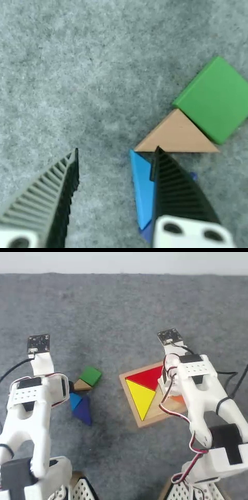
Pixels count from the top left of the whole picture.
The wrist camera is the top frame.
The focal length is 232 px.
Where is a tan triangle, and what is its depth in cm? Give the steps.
Pixel: (177, 137)
Endpoints: (176, 151), (176, 108)
Size in pixels = 151 - 108 = 43 px
Actual size ≈ 2.4 cm
Distance from the camera = focal length × actual size / size in pixels = 232 × 2.4 / 43 = 12.9 cm
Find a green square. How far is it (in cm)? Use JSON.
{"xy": [218, 98], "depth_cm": 12.7}
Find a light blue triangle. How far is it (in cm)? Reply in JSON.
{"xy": [142, 181], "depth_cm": 13.4}
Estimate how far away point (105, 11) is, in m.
0.13
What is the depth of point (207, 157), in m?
0.14
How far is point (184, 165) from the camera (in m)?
0.14
